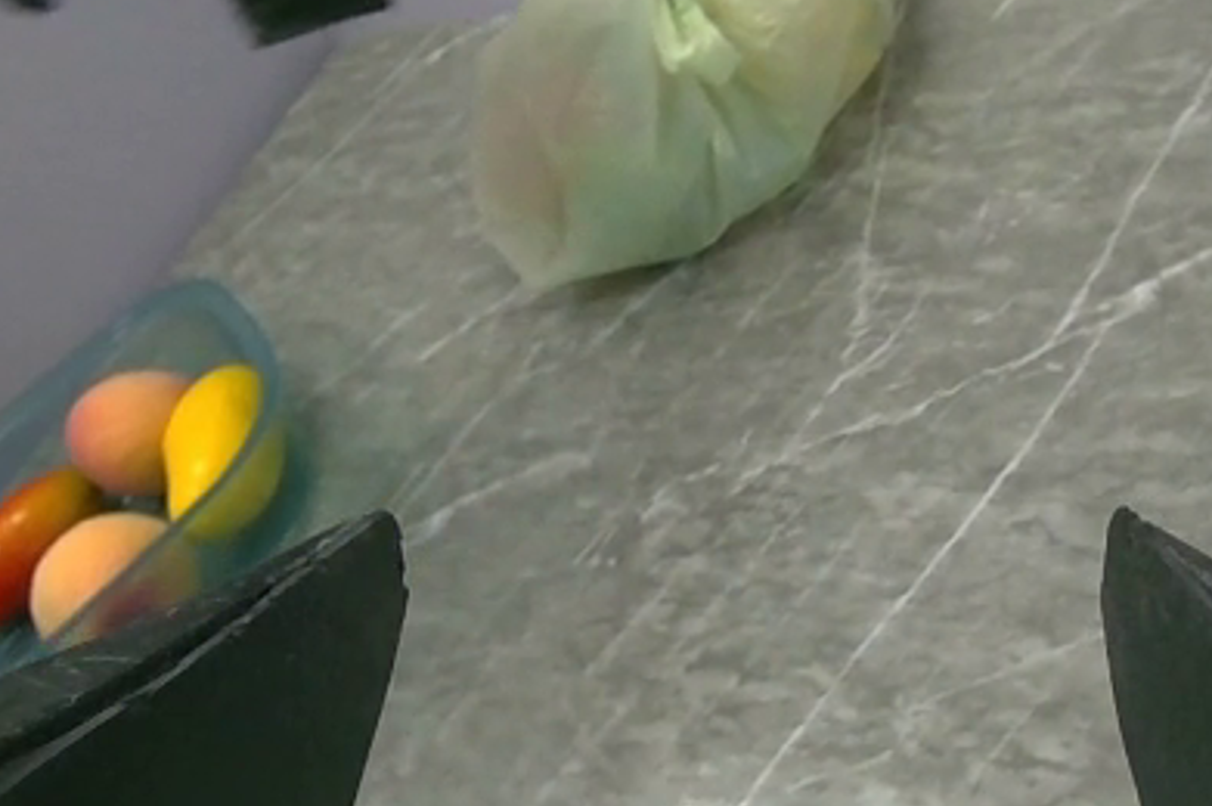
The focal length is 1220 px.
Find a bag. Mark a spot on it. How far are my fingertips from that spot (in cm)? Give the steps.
Where the fingertips would meet: pixel (747, 542), depth ≈ 14.9 cm
Bag: pixel (664, 79), depth ≈ 63.2 cm
Ahead = object depth - fingertip depth = 63.2 - 14.9 = 48.3 cm
Right of the fingertips ≈ -6.0 cm
Down from the fingertips ≈ -18.1 cm
Distance = √(ahead² + right² + down²) = √(48.3² + (-6.0)² + (-18.1)²) = 51.9 cm
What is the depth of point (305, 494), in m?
0.708
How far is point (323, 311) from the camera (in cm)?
81.2
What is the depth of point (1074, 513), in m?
0.517
